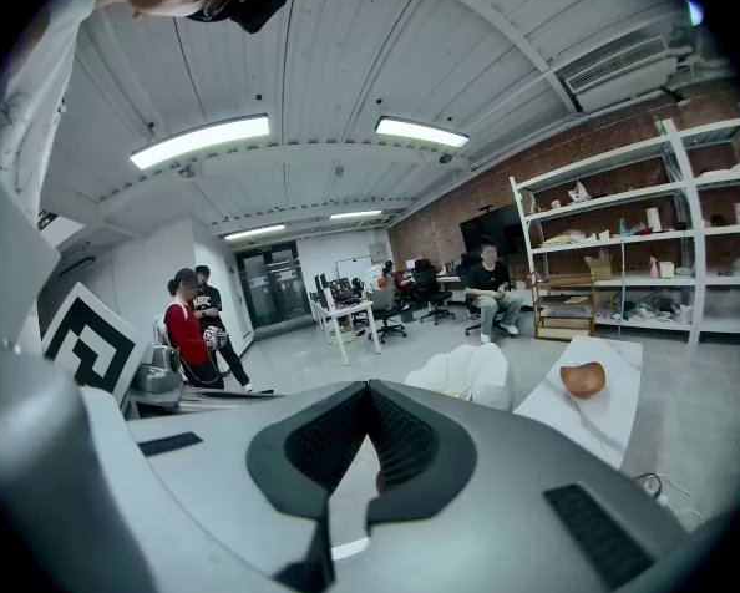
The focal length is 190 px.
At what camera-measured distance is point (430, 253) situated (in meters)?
4.816

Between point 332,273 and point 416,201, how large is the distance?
323.3 centimetres

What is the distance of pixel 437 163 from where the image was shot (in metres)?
3.006

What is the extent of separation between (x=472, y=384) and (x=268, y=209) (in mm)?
4465

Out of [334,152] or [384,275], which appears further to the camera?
[384,275]

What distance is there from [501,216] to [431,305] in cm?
250.0

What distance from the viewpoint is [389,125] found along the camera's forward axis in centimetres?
143.2

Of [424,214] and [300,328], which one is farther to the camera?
[300,328]

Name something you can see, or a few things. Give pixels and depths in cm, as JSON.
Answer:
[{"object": "chair", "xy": [432, 287], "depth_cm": 367.5}]

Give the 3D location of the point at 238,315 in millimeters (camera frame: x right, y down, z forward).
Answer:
(-3408, 520, 4323)

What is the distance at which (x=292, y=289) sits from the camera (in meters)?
5.485

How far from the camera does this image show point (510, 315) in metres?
1.977

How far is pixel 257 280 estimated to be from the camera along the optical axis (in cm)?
515.4

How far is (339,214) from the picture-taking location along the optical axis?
3.986 m

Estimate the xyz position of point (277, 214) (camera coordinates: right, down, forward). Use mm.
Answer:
(-2067, -1809, 3747)

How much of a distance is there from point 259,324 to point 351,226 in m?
4.118

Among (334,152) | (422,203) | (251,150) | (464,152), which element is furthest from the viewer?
(422,203)

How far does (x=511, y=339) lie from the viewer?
2.056m
